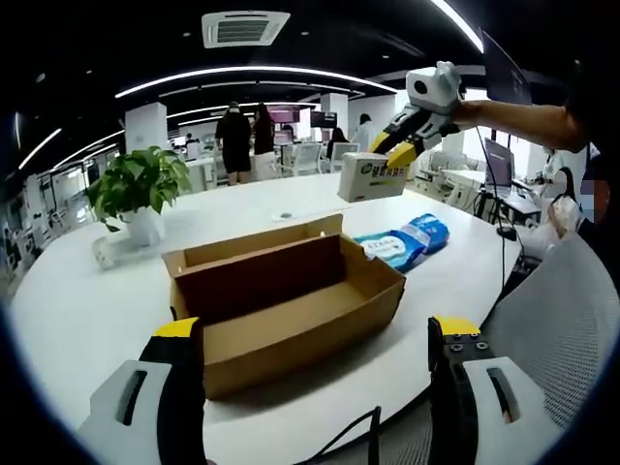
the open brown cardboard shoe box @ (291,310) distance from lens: 31.2 centimeters
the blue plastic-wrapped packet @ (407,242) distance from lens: 44.9 centimeters
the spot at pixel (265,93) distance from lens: 555.1 centimeters
